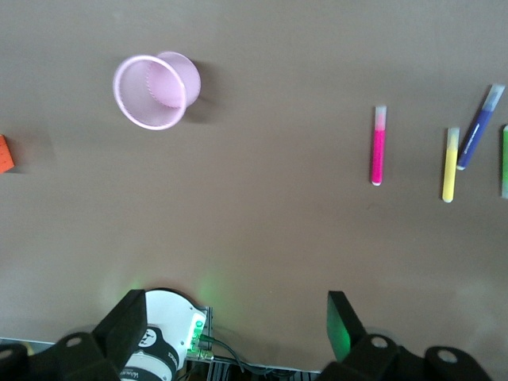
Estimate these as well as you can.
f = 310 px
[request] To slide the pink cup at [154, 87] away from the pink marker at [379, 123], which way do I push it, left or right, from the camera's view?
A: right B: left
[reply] B
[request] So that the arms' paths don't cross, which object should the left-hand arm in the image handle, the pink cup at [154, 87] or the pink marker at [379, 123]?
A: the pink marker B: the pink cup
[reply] B
